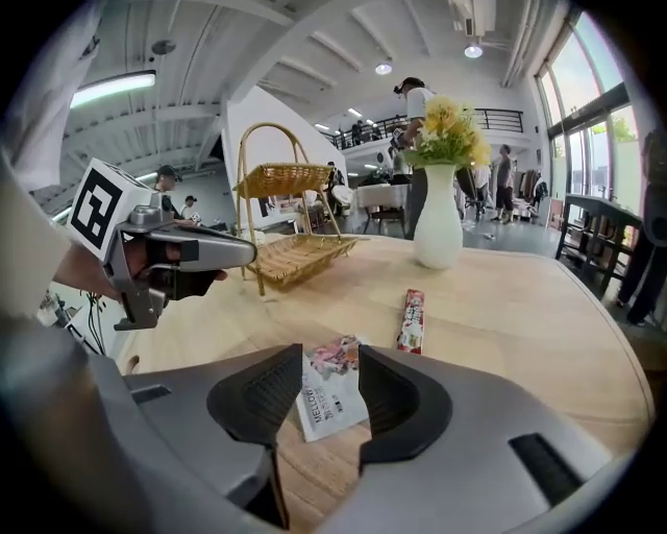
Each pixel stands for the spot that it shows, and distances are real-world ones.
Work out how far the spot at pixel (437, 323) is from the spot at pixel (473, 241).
2.279 metres
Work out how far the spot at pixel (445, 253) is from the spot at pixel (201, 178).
5.389 metres
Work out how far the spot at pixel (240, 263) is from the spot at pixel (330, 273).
0.212 metres
